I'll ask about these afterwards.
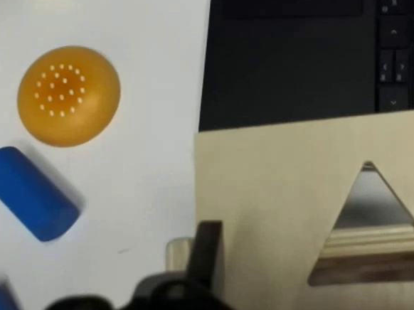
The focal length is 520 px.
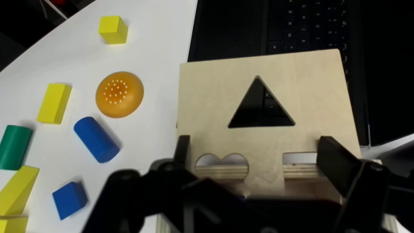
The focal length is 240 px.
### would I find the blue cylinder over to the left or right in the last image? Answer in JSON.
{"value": "left"}

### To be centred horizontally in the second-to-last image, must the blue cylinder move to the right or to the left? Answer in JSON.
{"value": "right"}

